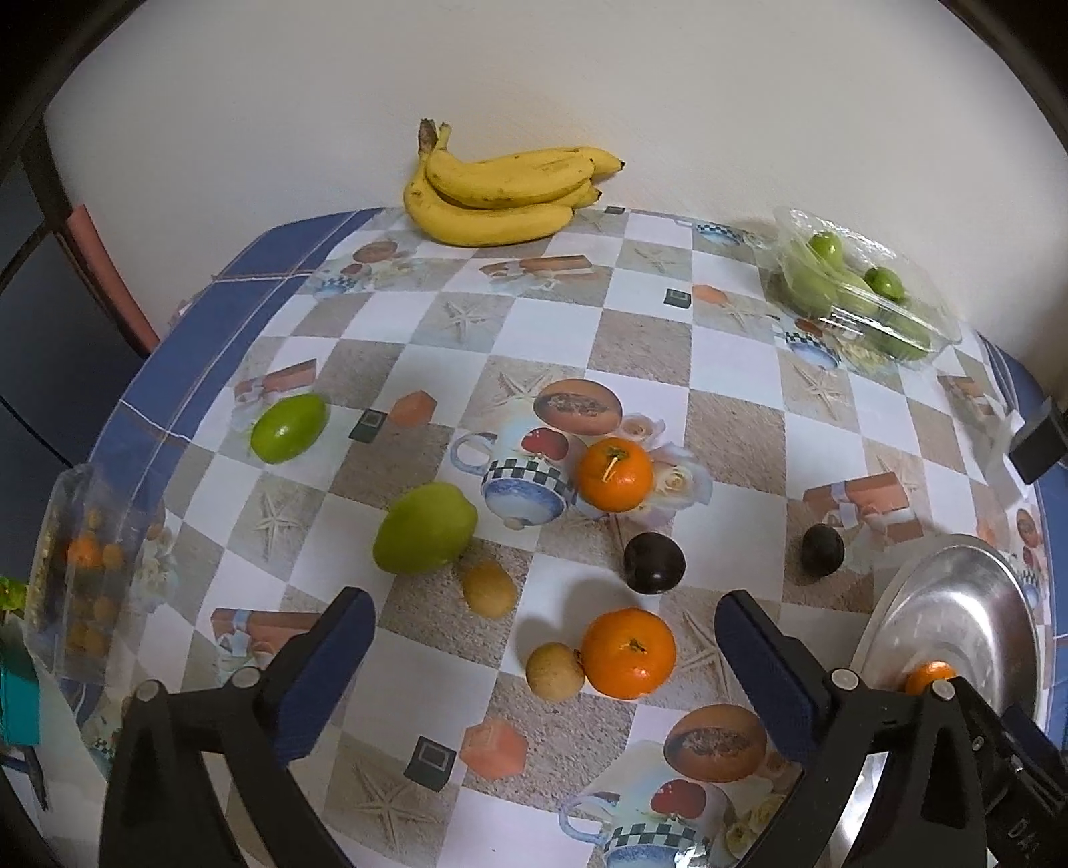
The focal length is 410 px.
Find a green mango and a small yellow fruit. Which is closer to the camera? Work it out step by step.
Green mango: pixel (428, 529), depth ≈ 17.9 cm
Small yellow fruit: pixel (554, 673), depth ≈ 15.4 cm
Comparison: 15.4 < 17.9
Closer: small yellow fruit
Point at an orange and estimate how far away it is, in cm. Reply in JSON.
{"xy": [628, 649], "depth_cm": 14.8}
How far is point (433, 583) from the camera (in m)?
0.199
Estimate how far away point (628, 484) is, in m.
0.190
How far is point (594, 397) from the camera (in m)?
0.249
